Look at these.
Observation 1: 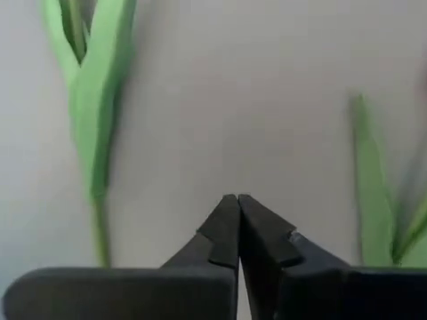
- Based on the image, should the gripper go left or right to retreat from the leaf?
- Left
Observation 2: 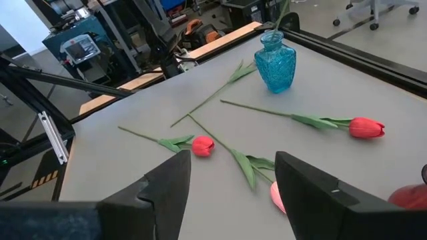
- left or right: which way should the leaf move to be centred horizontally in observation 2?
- Left
